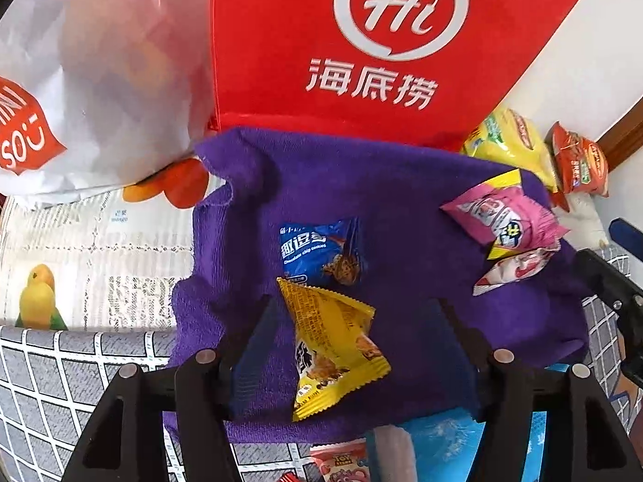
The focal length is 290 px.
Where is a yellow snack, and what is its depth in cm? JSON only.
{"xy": [337, 359], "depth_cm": 12.1}
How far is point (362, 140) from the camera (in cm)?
22.9
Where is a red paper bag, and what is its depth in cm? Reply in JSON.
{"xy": [391, 23], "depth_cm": 14.2}
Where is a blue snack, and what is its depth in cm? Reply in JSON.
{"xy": [319, 255], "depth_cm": 19.0}
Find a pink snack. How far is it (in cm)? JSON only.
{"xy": [504, 217], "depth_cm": 21.3}
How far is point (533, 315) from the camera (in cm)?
23.2
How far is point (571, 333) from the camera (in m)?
0.207
